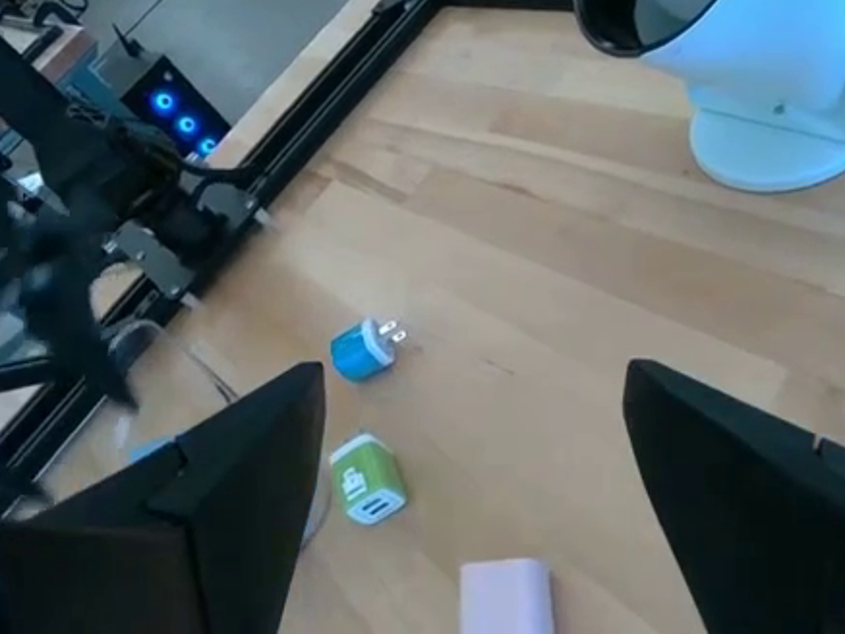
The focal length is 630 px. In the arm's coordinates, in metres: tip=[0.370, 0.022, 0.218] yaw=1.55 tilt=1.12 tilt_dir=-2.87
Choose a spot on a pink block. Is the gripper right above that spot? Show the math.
Pink block: at (505, 586)
Where the gripper would land: (726, 623)
Error right in the image ≈ -0.089 m
Error up in the image ≈ 0.019 m
Image right, in the arm's axes = (cos(yaw), sin(yaw)) = (cos(1.55), sin(1.55)) = (0.021, 1.000)
Image up, in the arm's axes = (-sin(yaw), cos(yaw)) = (-1.000, 0.021)
Move = error right * image right + error up * image up = -0.089 * (0.021, 1.000) + 0.019 * (-1.000, 0.021) = (-0.021, -0.089) m
New position = tip + move = (0.370, 0.022) + (-0.021, -0.089) = (0.349, -0.067) m
Length of the move = sqrt((-0.021)^2 + (-0.089)^2) = 0.091 m
Lined up (within 0.02 m)? 0.091 >= 0.02, so no
